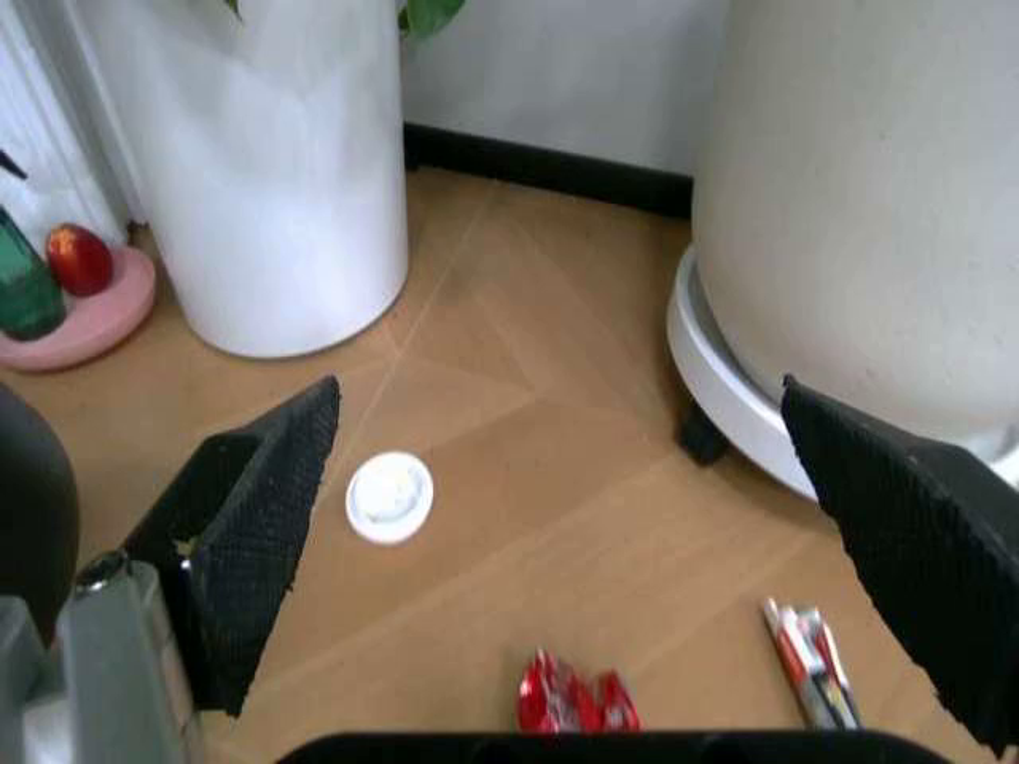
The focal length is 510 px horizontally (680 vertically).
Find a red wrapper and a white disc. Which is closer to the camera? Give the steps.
Red wrapper: at (575, 701), depth ≈ 40.3 cm
White disc: at (390, 497), depth ≈ 55.6 cm
Compare the depths: 40.3 < 55.6
Answer: red wrapper
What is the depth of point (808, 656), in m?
0.446
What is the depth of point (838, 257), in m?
0.410
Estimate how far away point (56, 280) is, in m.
0.712
